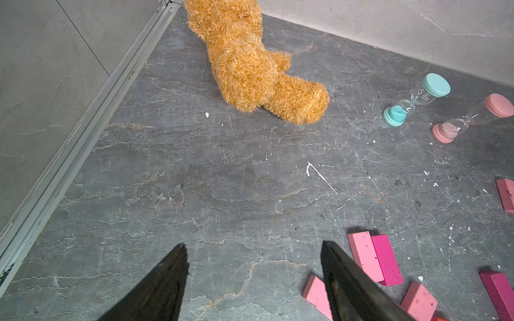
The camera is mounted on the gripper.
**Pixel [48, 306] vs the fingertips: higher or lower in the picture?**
lower

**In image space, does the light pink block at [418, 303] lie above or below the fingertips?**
below

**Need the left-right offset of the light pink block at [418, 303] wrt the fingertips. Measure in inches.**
right 8.6 inches

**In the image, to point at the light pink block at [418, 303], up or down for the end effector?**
down

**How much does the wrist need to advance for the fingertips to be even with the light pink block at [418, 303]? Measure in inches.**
around 2.7 inches

